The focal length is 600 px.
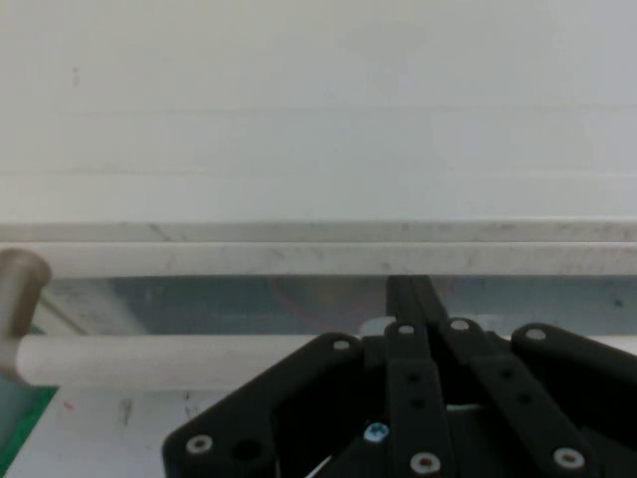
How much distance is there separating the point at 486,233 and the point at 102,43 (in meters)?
0.189

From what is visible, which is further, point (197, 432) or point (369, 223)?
point (369, 223)

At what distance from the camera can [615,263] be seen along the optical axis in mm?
241

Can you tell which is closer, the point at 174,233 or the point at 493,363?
the point at 493,363

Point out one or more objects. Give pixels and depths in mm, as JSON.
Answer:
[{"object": "handle bar", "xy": [179, 358], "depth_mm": 226}]

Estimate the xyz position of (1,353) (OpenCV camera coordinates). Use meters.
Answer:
(-0.120, 0.043, 0.229)

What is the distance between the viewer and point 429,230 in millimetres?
232

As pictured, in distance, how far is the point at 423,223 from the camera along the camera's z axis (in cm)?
23.0

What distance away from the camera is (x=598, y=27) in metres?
0.272

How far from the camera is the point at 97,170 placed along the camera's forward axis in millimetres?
243

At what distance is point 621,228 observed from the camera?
9.02 inches

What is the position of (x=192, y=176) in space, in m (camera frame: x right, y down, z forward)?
(-0.050, -0.025, 0.240)

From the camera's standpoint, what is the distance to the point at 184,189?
23.8cm

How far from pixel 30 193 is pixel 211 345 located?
94 millimetres

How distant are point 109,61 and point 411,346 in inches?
8.00

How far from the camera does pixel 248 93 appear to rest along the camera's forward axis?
26.0cm

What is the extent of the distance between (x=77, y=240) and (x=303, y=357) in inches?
5.56
